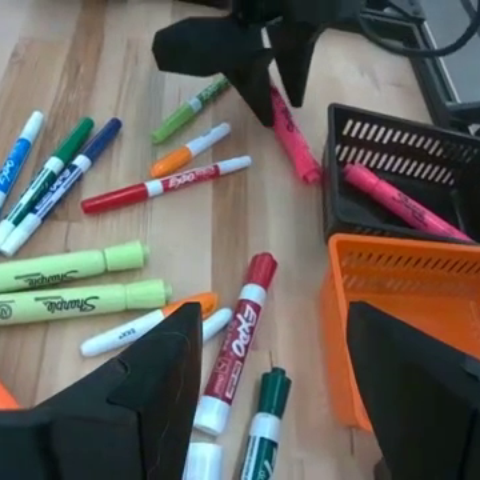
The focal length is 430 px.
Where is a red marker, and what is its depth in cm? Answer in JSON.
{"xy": [130, 195], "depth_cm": 30.6}
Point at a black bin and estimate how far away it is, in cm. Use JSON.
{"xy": [450, 167], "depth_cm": 37.1}
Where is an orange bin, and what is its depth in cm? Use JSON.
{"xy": [470, 292], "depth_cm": 31.6}
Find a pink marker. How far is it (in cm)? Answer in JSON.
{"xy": [360, 178], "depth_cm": 35.5}
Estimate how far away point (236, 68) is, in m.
0.305
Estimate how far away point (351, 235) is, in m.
0.294
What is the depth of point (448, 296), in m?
0.318
